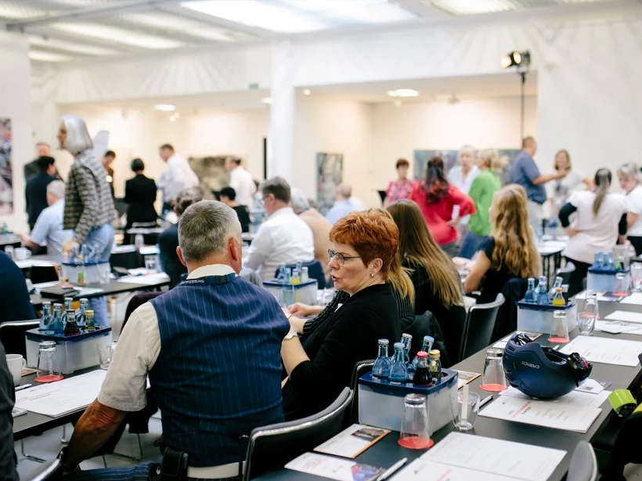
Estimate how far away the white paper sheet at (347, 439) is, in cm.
199.3
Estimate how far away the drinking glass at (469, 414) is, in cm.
217.8
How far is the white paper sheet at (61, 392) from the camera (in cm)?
243.0
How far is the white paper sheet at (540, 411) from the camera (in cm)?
224.8
